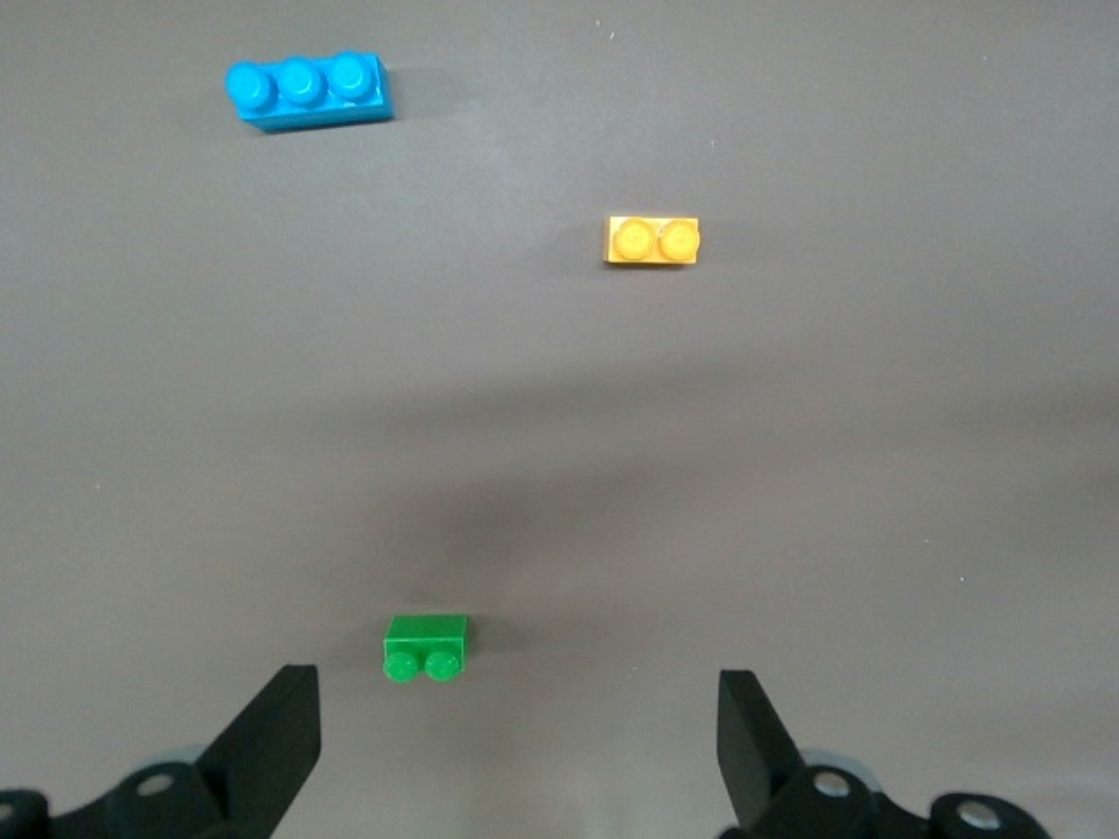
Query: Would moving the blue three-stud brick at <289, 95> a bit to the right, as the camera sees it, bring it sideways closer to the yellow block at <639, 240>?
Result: Yes
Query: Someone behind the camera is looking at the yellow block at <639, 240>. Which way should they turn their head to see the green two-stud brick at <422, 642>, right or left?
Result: Left
